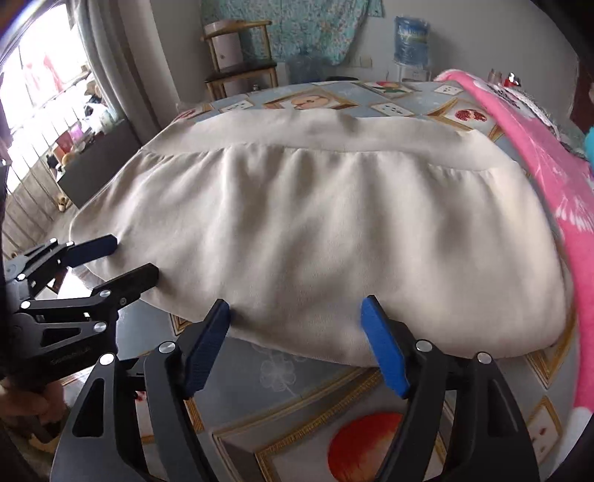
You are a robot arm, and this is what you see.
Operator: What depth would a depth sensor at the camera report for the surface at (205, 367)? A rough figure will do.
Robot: In camera coordinates, the surface at (205, 367) has a depth of 0.08 m.
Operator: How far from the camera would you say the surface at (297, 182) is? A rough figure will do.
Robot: The surface at (297, 182) has a depth from the camera of 0.16 m.
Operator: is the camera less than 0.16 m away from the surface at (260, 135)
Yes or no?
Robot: no
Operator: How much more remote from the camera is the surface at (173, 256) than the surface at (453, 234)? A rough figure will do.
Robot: The depth gap between the surface at (453, 234) and the farther surface at (173, 256) is 0.03 m.
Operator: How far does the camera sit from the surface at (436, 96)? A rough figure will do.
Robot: The depth of the surface at (436, 96) is 0.34 m.
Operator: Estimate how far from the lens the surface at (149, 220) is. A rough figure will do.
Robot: In this image, the depth of the surface at (149, 220) is roughly 0.17 m.
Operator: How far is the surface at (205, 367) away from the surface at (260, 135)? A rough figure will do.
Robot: A string stretched from the surface at (205, 367) to the surface at (260, 135) would measure 0.21 m.
